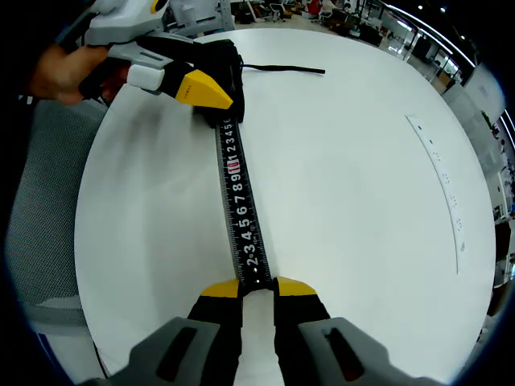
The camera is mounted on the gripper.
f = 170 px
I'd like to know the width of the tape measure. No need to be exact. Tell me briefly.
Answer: Approximately 0.02 meters.
